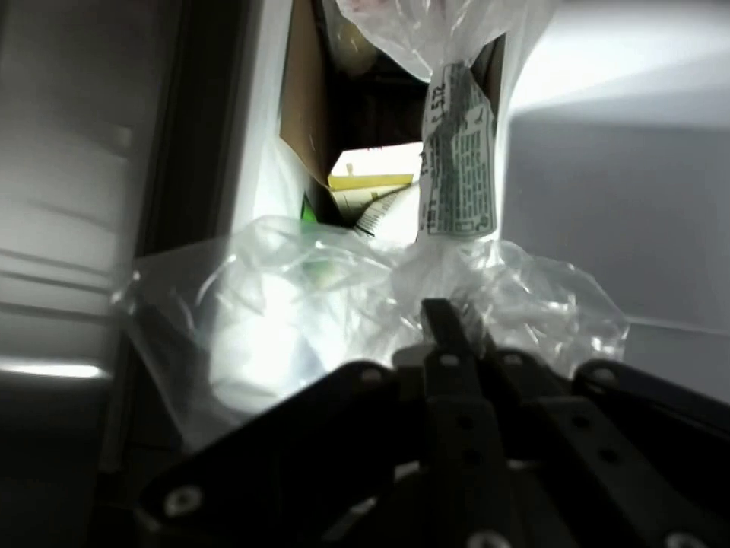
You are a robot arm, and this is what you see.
[request] Check if the cardboard box at (x=302, y=100) is closer to camera than point (x=335, y=191).
[reply] Yes
[request] Give me the range from the camera to point (x=569, y=67). Tell me briefly.
[reply] Maybe 327 millimetres.
[request] Tell me the distance between the camera and point (x=345, y=382). Answer in a sentence.
[reply] I'd say 117 millimetres.
[request] Determine whether point (x=694, y=333) is positioned farther from the camera than point (x=315, y=24).
[reply] No
[request] What's the range from the camera to point (x=662, y=490)? Tell me briefly.
[reply] Around 80 millimetres.
[request] Compute the depth of point (x=626, y=157) in camera coordinates. Answer in a sentence.
[reply] It's about 351 millimetres away.
